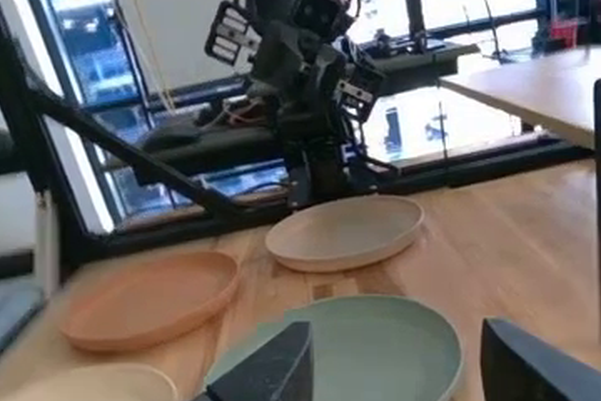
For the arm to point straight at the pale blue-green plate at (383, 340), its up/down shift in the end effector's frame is 16.2 cm down.
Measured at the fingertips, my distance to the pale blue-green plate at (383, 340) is 32.5 cm.
